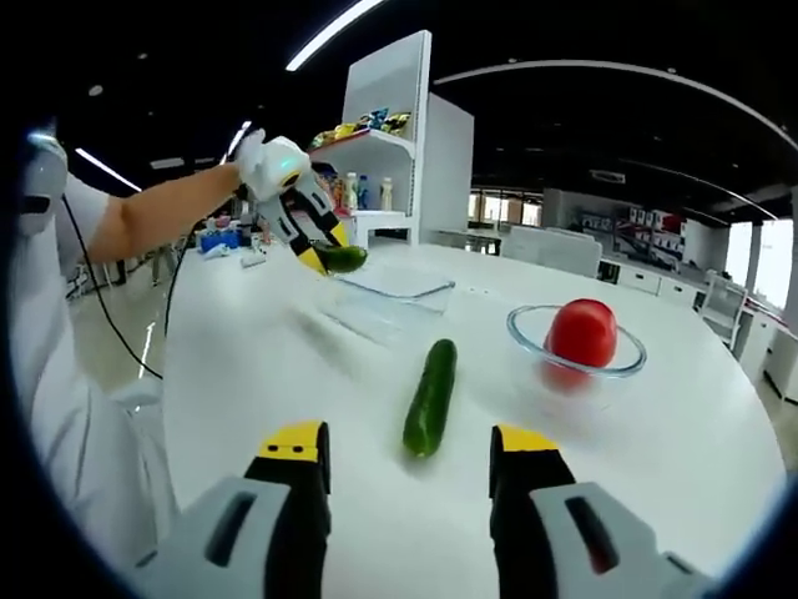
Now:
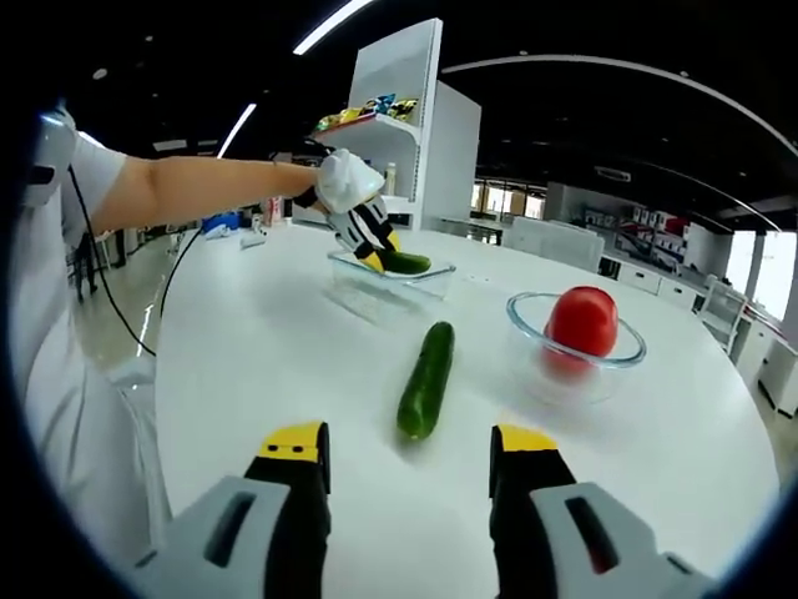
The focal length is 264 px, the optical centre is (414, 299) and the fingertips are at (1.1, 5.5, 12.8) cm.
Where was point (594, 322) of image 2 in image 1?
[592, 334]
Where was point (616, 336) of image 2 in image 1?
[615, 346]
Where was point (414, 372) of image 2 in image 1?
[418, 391]
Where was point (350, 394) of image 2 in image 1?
[356, 413]
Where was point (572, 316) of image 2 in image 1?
[572, 329]
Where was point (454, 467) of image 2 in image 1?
[458, 480]
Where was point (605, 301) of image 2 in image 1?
[603, 312]
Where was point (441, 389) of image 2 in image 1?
[445, 406]
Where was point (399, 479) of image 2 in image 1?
[405, 494]
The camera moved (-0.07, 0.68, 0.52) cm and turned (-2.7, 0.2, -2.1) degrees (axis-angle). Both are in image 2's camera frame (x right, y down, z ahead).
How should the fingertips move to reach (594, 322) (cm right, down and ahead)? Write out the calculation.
Match in image 1: (592, 334)
Lens distortion: too large to triangulate
Depth ≈ 17.7 cm
Right of the camera ≈ 14.6 cm
Down from the camera ≈ 1.9 cm
Offset = (right, down, depth) − fingertips = (14.6, 1.9, 17.7) − (1.1, 5.5, 12.8) = (13.5, -3.6, 4.9) cm
Would the fingertips close on that exact spot? no
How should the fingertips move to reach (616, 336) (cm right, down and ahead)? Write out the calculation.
Match in image 1: (615, 346)
Lens distortion: too large to triangulate
Depth ≈ 18.1 cm
Right of the camera ≈ 17.9 cm
Down from the camera ≈ 3.2 cm
Offset = (right, down, depth) − fingertips = (17.9, 3.2, 18.1) − (1.1, 5.5, 12.8) = (16.8, -2.3, 5.3) cm
Would the fingertips close on that exact spot? no
